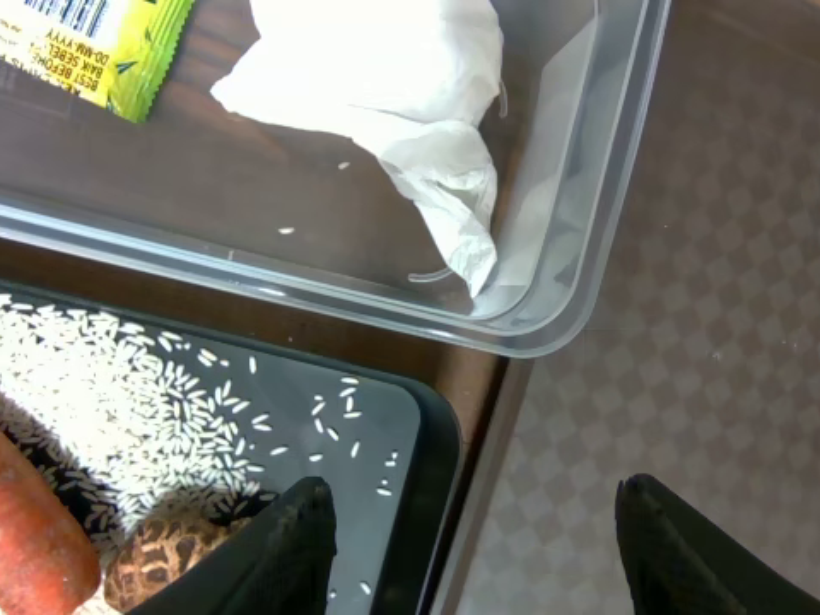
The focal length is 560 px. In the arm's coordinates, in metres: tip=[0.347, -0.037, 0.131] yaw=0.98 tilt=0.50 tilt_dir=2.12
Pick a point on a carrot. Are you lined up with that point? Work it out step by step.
Carrot: at (19, 538)
Spot straight below the gripper: (400, 387)
Offset right in the image ≈ -0.124 m
Offset up in the image ≈ -0.043 m
Image right, in the arm's axes = (cos(yaw), sin(yaw)) = (cos(0.98), sin(0.98)) = (0.557, 0.830)
Image up, in the arm's axes = (-sin(yaw), cos(yaw)) = (-0.830, 0.557)
Move = offset right × image right + offset up × image up = -0.124 × (0.557, 0.830) + (-0.043) × (-0.830, 0.557) = (-0.033, -0.127) m
Goal = tip + move = (0.347, -0.037) + (-0.033, -0.127) = (0.314, -0.164) m
Length of the move = √((-0.033)² + (-0.127)²) = 0.131 m
Lined up (within 0.02 m)? 0.131 ≥ 0.02, so no
